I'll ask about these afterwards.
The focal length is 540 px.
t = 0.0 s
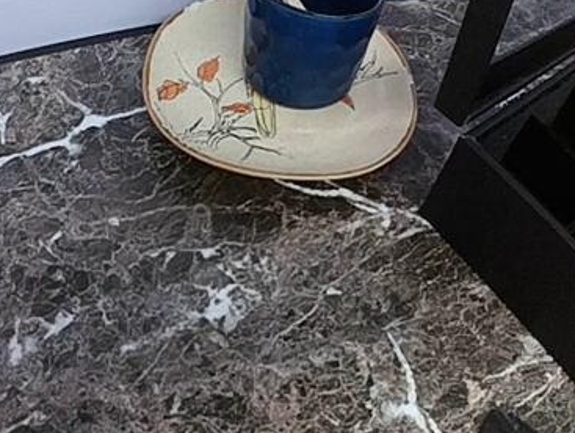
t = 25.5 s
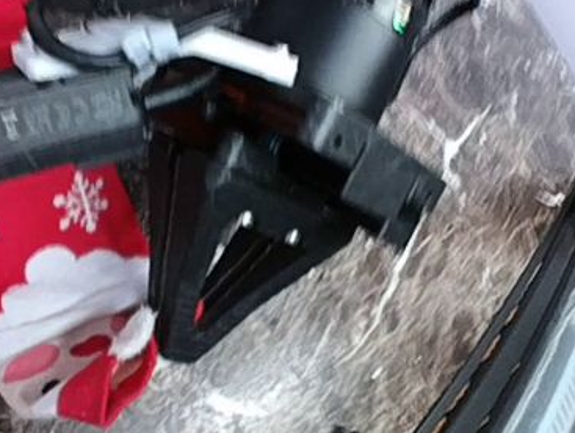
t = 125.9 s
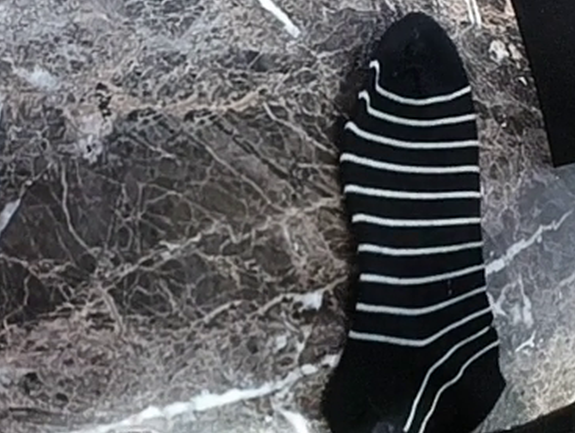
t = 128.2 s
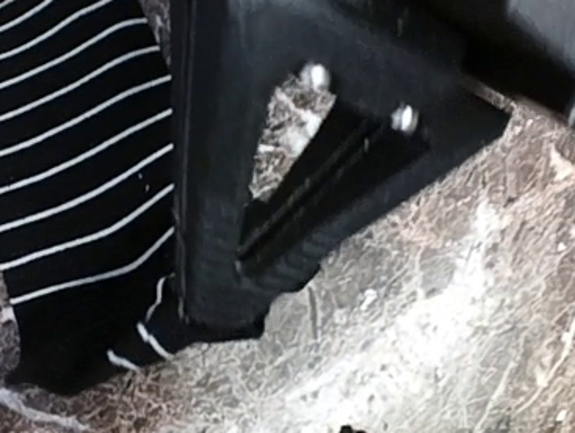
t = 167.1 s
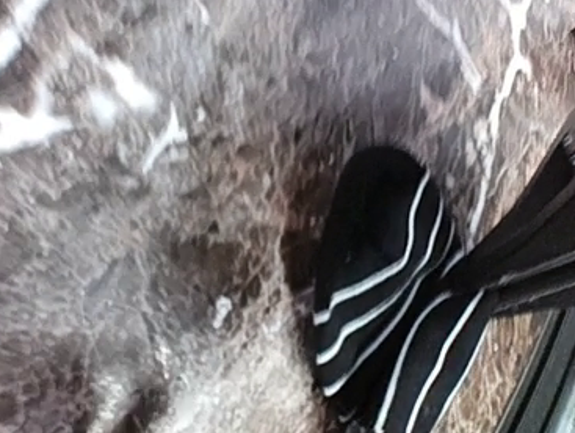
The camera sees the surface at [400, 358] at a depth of 15.6 cm.
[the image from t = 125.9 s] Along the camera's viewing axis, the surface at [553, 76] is 26.0 cm out.
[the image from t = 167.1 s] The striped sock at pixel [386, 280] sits 16.6 cm from the camera.
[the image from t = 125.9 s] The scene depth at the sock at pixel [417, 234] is 21.6 cm.
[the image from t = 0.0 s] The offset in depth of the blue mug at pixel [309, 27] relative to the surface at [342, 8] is -5.8 cm.
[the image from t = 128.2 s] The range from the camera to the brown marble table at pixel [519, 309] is 19.8 cm.
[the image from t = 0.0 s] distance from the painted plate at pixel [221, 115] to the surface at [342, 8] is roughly 11.5 cm
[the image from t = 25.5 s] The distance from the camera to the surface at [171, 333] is 18.1 cm.
